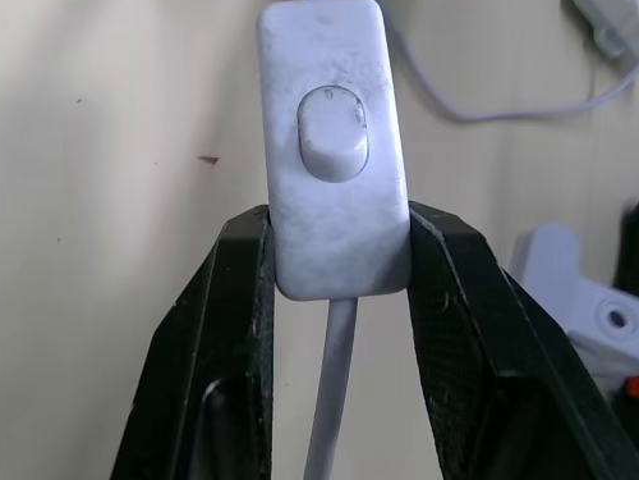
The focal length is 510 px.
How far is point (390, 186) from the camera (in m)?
0.086
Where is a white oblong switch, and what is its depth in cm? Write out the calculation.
Position in the image: (334, 144)
Edge pixels: (332, 86), (332, 182)
Size in pixels = 182 - 86 = 96 px
Real size ≈ 1.6 cm
Depth = focal length * real size / size in pixels = 510 * 1.6 / 96 = 8.5 cm
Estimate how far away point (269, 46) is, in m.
0.089
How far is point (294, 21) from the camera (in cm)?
9.0
